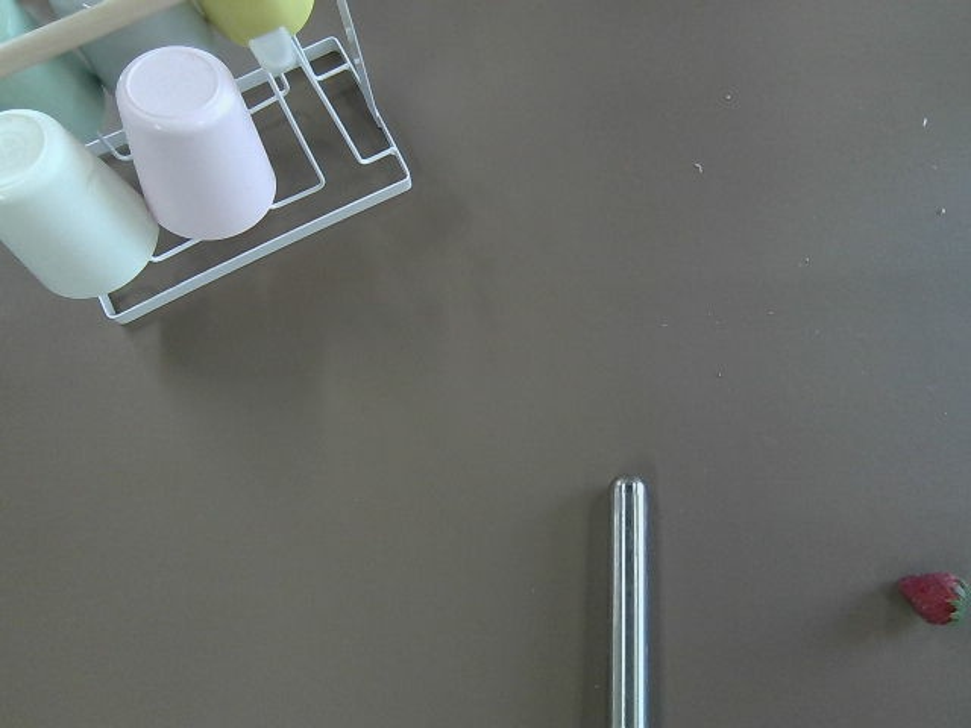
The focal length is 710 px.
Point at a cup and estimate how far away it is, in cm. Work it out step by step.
Location: (82, 231)
Opposite edges: (14, 253), (99, 160)
Span in the image = √((99 - 14)² + (253 - 160)²) = 126 px
Real span ≈ 6.5 cm
Distance from the camera = focal length · real span / span in the image = 710 · 6.5 / 126 = 36.6 cm
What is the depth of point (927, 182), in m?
0.511
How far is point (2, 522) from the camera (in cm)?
45.6
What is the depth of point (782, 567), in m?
0.452
